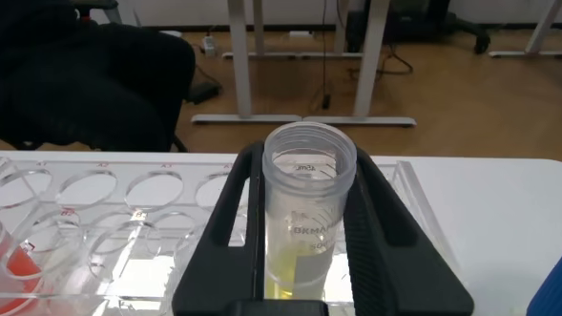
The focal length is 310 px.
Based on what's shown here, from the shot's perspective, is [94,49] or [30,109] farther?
[94,49]

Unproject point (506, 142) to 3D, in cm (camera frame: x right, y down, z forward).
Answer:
(110.3, -7.5, 151.5)

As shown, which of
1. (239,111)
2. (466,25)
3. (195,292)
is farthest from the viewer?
(466,25)

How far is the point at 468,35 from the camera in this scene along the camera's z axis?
2.774 meters

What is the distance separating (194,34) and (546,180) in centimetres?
309.5

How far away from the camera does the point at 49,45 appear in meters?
0.783

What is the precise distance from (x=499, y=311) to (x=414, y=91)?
197.9 cm

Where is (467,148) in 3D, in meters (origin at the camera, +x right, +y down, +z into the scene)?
(0.890, -0.045, 1.482)

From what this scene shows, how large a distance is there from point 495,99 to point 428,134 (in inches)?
25.02

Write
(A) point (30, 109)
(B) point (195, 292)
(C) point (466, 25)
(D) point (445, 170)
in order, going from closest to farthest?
(B) point (195, 292), (D) point (445, 170), (A) point (30, 109), (C) point (466, 25)

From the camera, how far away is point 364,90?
1.505m

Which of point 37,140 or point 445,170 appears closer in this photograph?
point 445,170

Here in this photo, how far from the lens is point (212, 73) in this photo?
2.178m

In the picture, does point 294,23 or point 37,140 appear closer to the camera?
point 37,140

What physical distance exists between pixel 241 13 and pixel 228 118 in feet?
1.729

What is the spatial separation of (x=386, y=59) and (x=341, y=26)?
0.430 metres

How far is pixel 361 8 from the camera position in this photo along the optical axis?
2.494 m

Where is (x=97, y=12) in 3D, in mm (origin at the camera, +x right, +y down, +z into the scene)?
(-949, -751, 1600)

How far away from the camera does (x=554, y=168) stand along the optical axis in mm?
273

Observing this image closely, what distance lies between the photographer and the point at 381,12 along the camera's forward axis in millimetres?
1305

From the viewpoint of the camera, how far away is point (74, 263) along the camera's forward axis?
19.6 centimetres

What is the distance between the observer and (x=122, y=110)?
2.397ft

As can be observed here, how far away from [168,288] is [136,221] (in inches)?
2.30
